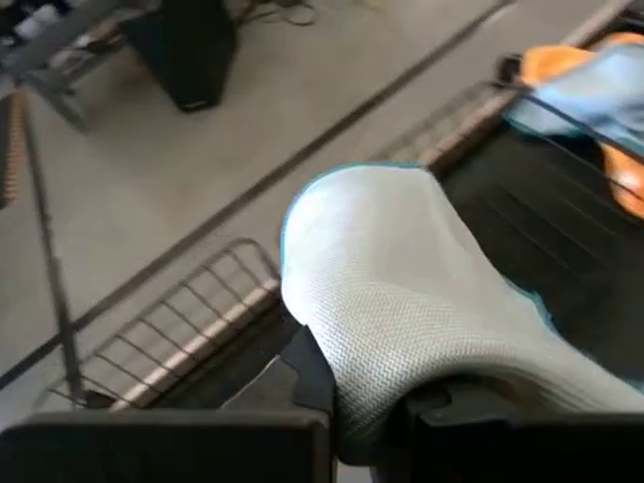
Between the spot at pixel (497,180) and the spot at pixel (208,140), the one that comes first in depth is the spot at pixel (497,180).
Measured point to point, the spot at pixel (208,140) and the spot at pixel (380,314) are 2.30m apart.
Going straight from the spot at pixel (617,86) to the spot at pixel (6,91) covers 4.32m.
Ranking the spot at pixel (6,91) and the spot at pixel (291,36) by depth, the farther comes out as the spot at pixel (6,91).
The image puts the spot at pixel (73,364) at a depth of 1.73m.
The range from the camera to the spot at pixel (380,314) is 0.08m.
The spot at pixel (291,36) and the spot at pixel (497,180) sit about 2.31m from each other.
In camera coordinates, the spot at pixel (617,86) has a depth of 0.48m.
